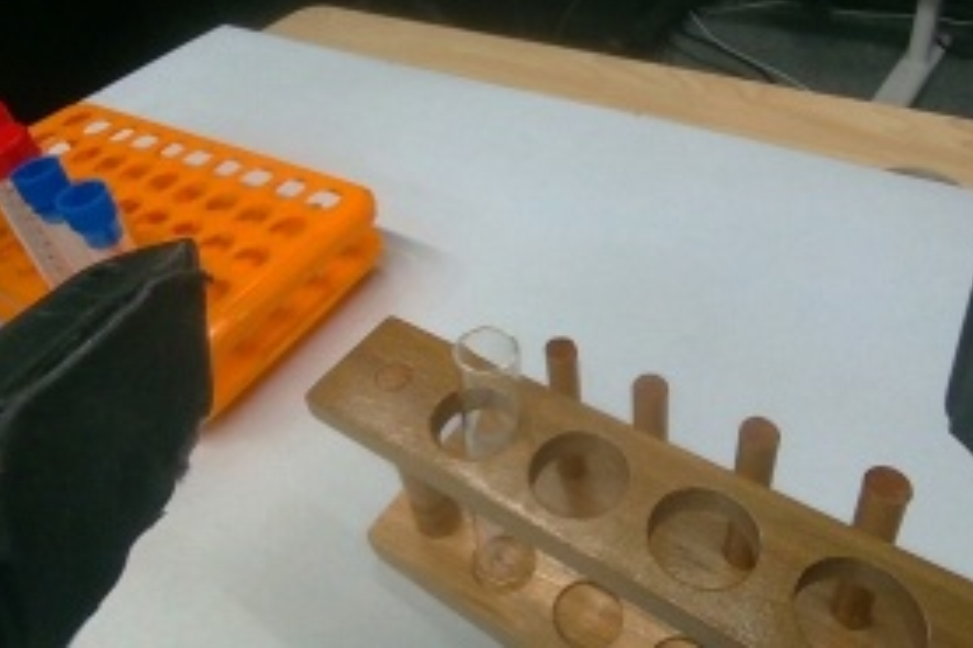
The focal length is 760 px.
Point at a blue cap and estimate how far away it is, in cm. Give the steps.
Position in the image: (85, 201)
Opposite edges: (69, 186), (118, 236)
Size in the image = √((118 - 69)² + (236 - 186)²) = 70 px
Physical size ≈ 2.2 cm
Distance = focal length × physical size / size in the image = 760 × 2.2 / 70 = 23.9 cm
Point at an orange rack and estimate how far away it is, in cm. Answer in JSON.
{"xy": [274, 218], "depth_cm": 33.4}
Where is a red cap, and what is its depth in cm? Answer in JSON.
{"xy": [1, 148], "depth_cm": 25.4}
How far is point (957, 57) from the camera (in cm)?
163.1
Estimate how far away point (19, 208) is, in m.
0.27
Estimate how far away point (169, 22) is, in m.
1.35
